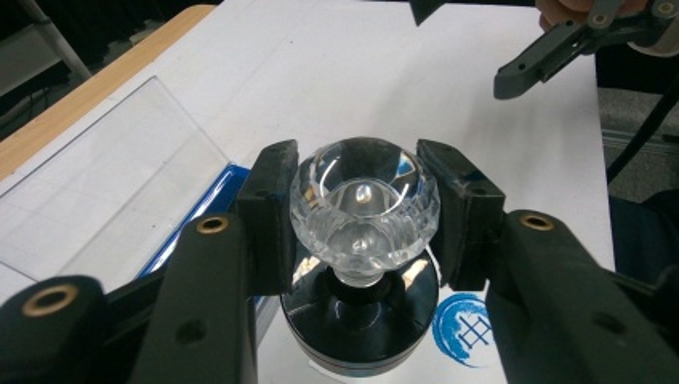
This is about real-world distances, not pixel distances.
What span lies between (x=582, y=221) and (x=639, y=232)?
4.81 inches

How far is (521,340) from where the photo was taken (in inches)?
2.62

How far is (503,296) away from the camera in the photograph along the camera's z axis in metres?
0.075

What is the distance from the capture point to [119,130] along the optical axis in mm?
223

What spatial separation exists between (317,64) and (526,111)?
22.2 cm

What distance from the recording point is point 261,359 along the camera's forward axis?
200mm

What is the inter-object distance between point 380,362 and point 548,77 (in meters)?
0.152

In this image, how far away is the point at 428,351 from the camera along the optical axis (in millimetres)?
194

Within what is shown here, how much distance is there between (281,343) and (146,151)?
0.163 m

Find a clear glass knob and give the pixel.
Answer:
(364, 199)

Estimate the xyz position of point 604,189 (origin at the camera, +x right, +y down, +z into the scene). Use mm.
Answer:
(192, -2, 250)

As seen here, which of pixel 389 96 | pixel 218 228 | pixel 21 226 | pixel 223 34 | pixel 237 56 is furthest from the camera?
pixel 223 34

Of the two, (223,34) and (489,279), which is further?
(223,34)

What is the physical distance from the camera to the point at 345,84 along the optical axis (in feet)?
1.199

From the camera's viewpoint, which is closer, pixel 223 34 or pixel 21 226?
pixel 21 226

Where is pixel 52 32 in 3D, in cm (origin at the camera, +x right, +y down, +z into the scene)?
(-116.1, -64.4, 139.1)

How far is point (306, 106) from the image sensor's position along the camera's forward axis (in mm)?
347

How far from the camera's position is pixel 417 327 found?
112 mm
